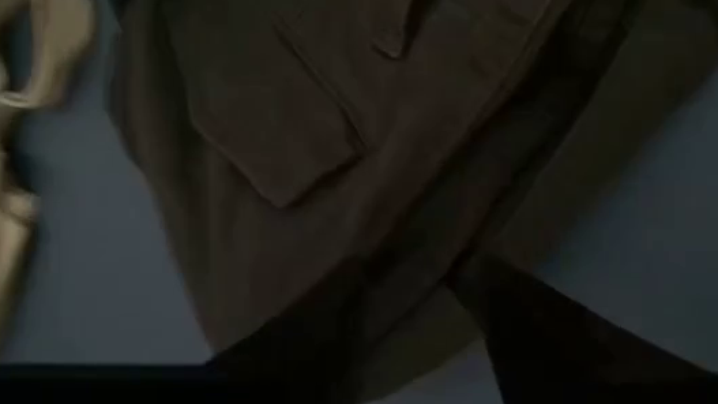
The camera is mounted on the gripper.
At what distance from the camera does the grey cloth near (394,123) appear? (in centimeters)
18.2 centimeters
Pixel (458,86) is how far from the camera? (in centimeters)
17.0 centimeters
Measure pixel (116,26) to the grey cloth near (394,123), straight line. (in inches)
12.1 inches
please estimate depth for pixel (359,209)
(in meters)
0.185 meters
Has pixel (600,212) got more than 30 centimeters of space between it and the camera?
no
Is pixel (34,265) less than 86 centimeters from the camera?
yes
